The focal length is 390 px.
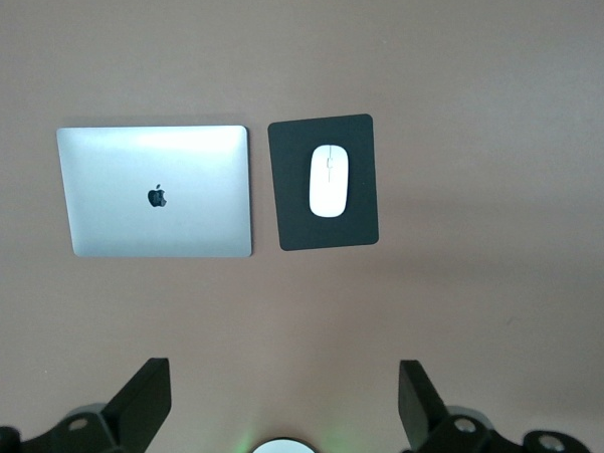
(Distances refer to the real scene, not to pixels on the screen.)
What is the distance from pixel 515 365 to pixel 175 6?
32.11 inches

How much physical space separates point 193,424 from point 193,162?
490mm

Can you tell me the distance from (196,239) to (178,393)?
0.301 metres

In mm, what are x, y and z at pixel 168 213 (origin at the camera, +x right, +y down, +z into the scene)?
(-218, -21, 638)

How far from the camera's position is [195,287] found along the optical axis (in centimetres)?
67.3

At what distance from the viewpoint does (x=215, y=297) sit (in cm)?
67.5

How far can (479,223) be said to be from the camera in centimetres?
63.2

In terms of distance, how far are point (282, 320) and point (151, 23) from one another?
20.33 inches

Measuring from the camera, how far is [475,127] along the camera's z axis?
0.602 m

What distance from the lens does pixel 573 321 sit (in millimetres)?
661

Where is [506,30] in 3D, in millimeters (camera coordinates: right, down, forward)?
(303, -291, 573)

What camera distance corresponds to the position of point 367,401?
70.6 cm

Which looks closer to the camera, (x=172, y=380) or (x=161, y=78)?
(x=161, y=78)

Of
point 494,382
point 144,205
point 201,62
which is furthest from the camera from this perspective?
point 494,382

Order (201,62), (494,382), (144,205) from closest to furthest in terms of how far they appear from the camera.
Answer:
1. (201,62)
2. (144,205)
3. (494,382)

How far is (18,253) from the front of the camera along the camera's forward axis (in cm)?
67.2

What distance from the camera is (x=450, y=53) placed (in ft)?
1.911

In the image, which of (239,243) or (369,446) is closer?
(239,243)

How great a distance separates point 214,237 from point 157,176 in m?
0.133

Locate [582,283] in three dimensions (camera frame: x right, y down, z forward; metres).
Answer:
(0.476, 0.097, 0.646)

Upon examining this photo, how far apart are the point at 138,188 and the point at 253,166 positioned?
0.190 meters

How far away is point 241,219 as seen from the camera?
63.7 centimetres

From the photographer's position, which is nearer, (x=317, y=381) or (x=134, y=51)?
(x=134, y=51)
